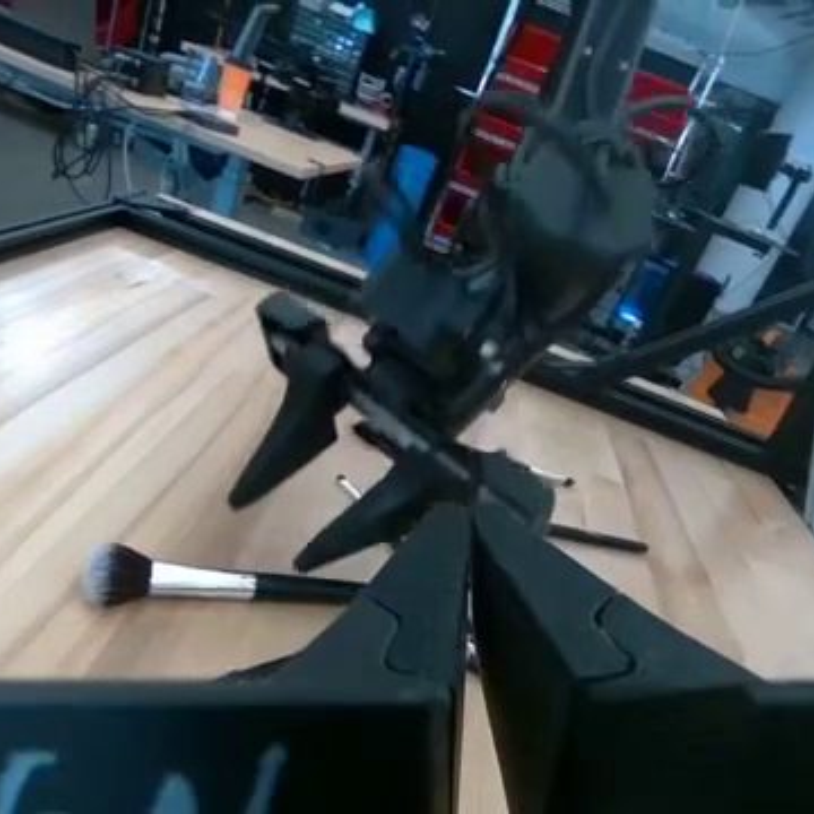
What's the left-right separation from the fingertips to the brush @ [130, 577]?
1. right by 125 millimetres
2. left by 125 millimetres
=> 2. left by 125 millimetres
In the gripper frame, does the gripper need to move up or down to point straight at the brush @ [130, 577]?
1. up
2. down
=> 2. down
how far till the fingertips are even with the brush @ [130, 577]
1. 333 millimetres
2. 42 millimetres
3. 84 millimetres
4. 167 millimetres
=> 4. 167 millimetres
